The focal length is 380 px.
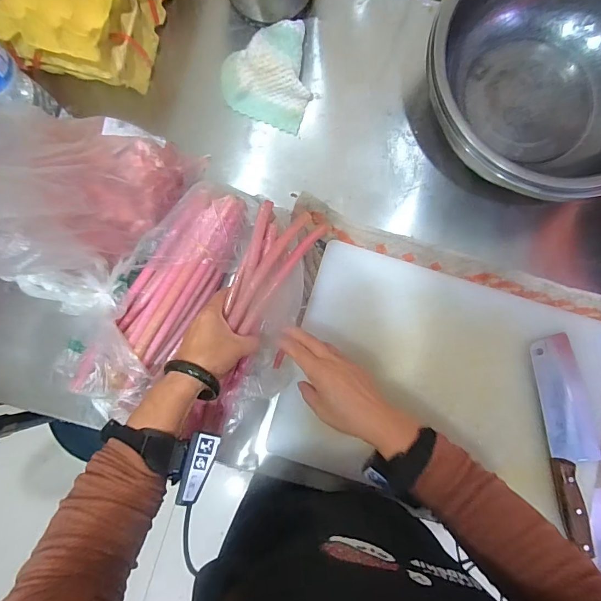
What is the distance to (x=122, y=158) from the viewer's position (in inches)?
19.65

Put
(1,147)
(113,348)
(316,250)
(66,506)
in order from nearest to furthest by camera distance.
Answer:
(66,506), (1,147), (113,348), (316,250)

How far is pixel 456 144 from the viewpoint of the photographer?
0.49 meters

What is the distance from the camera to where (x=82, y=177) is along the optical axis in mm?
464

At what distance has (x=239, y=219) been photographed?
0.52 m

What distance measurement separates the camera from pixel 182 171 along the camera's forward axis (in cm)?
54.7

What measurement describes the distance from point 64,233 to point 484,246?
584 millimetres

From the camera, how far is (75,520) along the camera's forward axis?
1.050 ft

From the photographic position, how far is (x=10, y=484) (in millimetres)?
1677

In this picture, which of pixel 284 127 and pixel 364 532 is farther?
pixel 284 127

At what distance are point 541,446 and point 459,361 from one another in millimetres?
158

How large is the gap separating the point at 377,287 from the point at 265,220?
0.19 meters

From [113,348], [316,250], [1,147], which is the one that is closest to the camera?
[1,147]

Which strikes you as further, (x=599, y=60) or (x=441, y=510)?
(x=599, y=60)

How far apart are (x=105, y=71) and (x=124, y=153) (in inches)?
6.43

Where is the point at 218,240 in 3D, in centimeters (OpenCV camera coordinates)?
(-10.8, -8.1, 51.1)

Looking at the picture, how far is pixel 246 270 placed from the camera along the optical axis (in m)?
0.47

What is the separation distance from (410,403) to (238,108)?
530mm

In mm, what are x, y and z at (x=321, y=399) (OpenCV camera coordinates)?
(26, 111, 422)

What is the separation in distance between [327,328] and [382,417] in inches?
7.05

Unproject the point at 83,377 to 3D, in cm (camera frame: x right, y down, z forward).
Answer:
(-27.0, 9.6, 49.1)

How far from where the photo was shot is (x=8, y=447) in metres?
1.65

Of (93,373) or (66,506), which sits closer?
(66,506)
